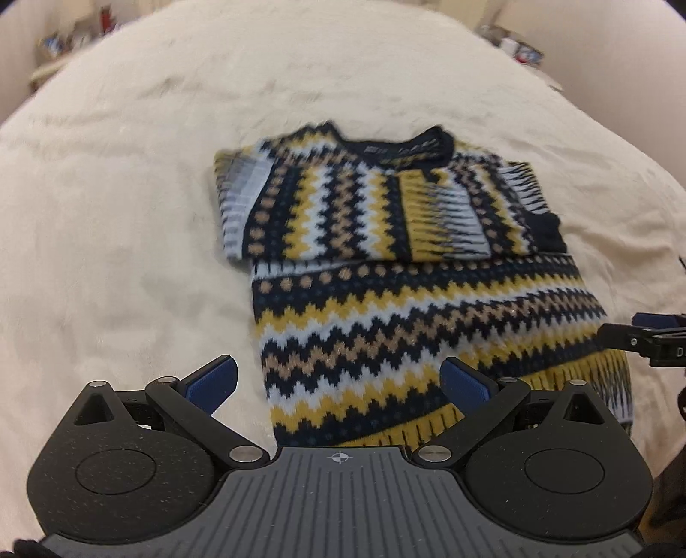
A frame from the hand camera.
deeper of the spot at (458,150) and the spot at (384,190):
the spot at (458,150)
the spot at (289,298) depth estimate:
237 mm
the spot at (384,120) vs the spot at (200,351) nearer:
the spot at (200,351)
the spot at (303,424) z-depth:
191 mm
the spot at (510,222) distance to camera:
330 mm
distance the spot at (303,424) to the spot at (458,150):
404 mm
